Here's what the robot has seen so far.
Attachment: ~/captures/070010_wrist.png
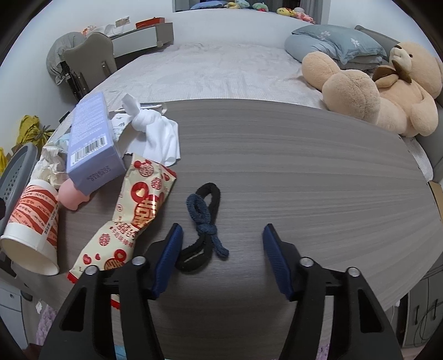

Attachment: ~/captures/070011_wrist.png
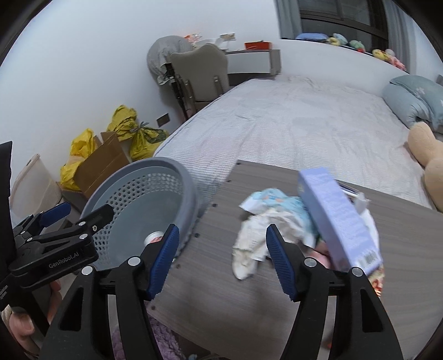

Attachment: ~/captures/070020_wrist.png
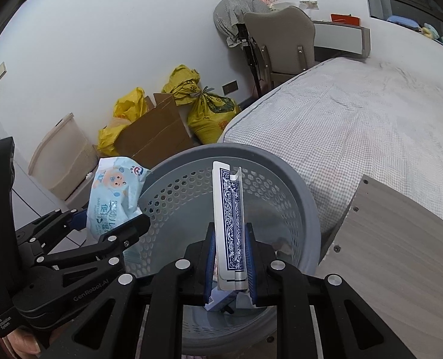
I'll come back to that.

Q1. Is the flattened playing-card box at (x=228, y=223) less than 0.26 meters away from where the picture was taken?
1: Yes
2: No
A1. 1

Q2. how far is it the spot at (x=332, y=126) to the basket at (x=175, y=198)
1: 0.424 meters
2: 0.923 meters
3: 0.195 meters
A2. 1

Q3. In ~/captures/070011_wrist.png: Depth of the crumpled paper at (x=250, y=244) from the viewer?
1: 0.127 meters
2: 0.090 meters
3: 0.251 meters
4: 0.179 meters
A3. 4

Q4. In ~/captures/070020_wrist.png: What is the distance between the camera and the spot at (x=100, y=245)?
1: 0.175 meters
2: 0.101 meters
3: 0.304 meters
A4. 2

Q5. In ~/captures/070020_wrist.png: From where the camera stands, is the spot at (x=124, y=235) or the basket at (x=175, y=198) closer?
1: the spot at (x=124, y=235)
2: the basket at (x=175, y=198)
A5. 1

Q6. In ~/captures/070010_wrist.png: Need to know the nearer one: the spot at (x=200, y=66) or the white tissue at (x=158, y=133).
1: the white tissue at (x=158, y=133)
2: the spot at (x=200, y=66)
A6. 1

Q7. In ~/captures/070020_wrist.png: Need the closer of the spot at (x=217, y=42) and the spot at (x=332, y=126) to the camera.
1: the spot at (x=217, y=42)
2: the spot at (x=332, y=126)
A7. 2

